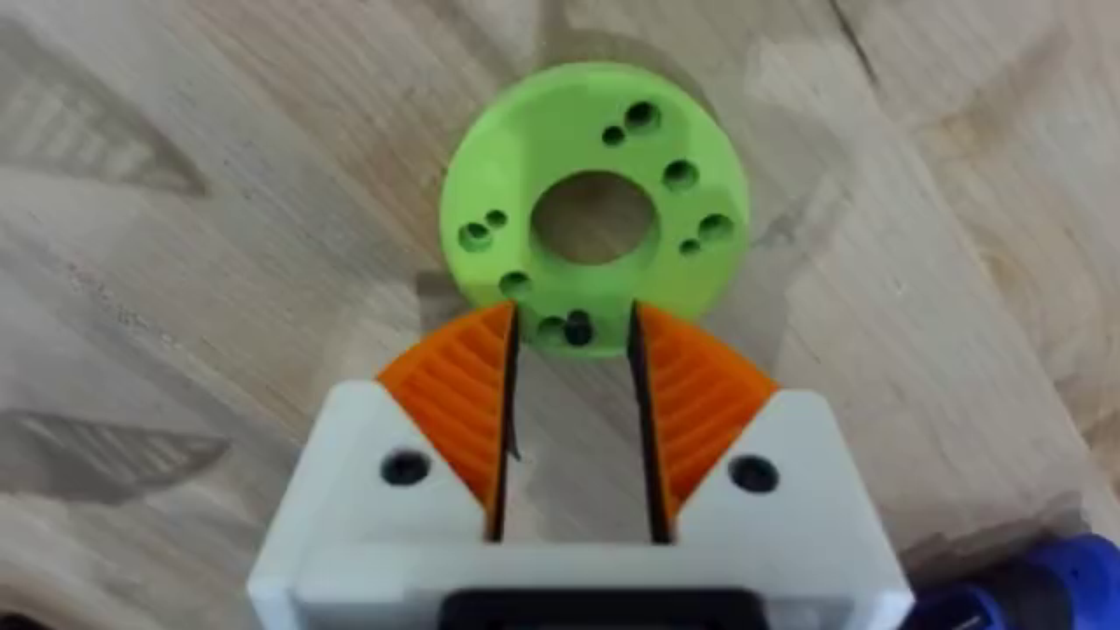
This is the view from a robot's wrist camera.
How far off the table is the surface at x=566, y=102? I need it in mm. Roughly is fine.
Its height is 19mm.
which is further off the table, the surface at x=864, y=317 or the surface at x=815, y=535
It's the surface at x=815, y=535.
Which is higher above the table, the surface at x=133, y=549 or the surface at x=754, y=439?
It's the surface at x=754, y=439.
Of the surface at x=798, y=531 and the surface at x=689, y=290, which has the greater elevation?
It's the surface at x=798, y=531.
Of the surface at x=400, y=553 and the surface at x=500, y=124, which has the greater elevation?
The surface at x=400, y=553 is higher.
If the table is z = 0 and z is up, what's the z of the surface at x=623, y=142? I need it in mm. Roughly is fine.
Its height is 20mm.
